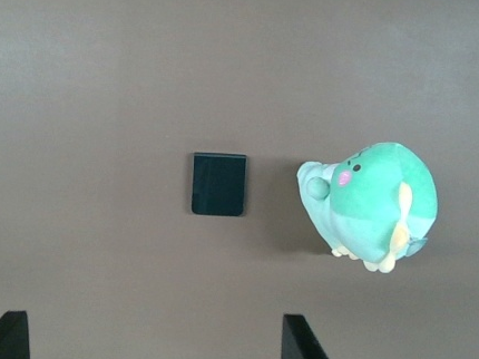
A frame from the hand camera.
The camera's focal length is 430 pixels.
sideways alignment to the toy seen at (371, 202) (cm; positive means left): -19.3
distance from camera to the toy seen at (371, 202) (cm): 41.9
